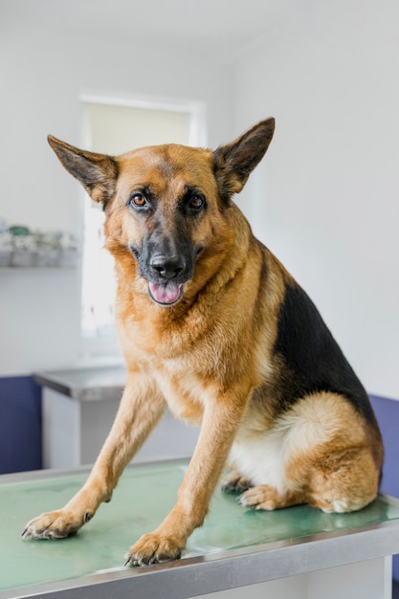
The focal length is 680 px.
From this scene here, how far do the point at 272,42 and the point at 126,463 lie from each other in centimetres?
266

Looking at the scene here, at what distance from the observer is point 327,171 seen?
119 inches

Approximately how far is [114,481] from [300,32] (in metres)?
2.52

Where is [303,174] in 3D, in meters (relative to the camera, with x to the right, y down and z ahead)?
(0.49, -0.59, 3.19)

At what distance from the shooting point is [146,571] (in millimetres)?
1085

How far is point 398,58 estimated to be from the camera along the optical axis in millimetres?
2561

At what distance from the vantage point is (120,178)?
1229 mm

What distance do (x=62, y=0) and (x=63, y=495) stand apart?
2252mm

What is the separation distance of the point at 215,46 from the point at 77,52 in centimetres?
74

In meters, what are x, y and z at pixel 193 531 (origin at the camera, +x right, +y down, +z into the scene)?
(-0.01, 0.43, 1.24)

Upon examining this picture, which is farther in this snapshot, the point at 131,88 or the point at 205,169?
the point at 131,88

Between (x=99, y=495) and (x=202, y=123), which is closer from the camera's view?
(x=99, y=495)

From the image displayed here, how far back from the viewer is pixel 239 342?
4.17 ft

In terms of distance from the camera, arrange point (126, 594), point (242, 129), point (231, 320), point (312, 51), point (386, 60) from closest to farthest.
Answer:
point (126, 594) → point (231, 320) → point (386, 60) → point (312, 51) → point (242, 129)

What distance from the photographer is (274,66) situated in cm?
341

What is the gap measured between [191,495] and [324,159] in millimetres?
2156

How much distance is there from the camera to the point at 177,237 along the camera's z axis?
3.71 feet

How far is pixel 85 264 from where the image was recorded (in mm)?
3580

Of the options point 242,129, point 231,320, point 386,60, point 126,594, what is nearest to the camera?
point 126,594

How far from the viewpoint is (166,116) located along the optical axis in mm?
3748

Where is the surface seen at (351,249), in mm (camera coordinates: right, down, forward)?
(647, -214, 2877)

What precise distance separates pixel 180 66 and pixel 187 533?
2985 mm

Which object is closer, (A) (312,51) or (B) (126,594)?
(B) (126,594)
